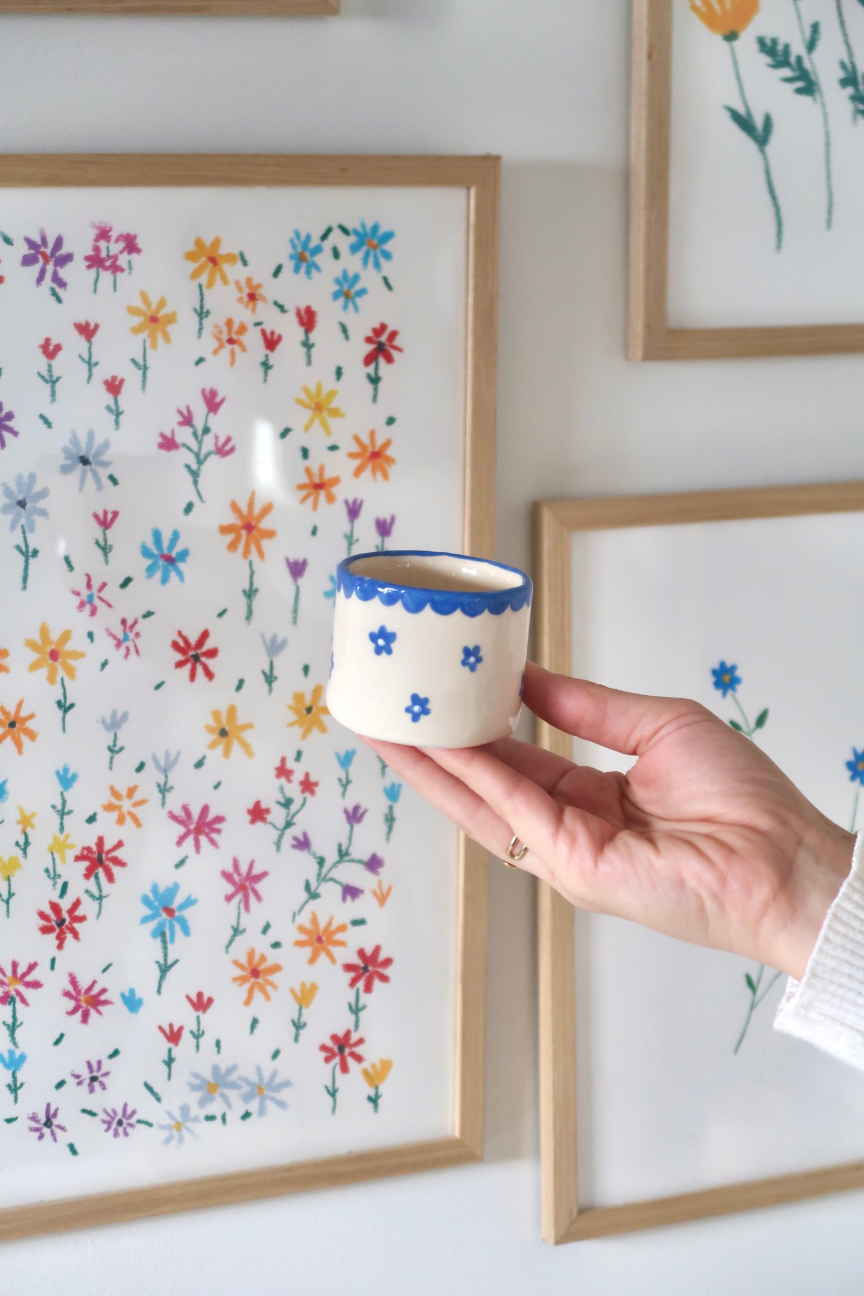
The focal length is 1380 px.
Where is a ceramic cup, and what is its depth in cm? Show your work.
Pixel: (428, 648)
Endpoints: (335, 641), (524, 653)
Size in the image = √((524 - 335)² + (653 - 641)²) = 189 px
Physical size ≈ 7.2 cm
Depth = focal length · physical size / size in the image = 1380 · 7.2 / 189 = 52.6 cm
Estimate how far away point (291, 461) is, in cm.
66.5
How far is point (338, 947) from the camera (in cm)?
70.3
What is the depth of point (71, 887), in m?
0.671
